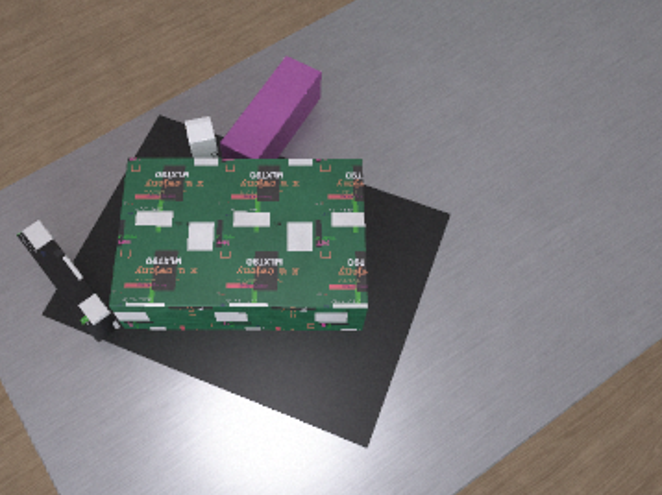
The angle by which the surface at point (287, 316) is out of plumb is 0°.
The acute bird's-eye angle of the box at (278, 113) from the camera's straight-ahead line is 25°.
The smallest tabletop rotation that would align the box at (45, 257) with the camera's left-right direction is 49°.
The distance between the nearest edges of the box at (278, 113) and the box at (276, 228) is 8 millimeters.
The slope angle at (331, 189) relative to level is 0°.
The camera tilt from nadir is 26°.
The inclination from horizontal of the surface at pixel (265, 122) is 0°.
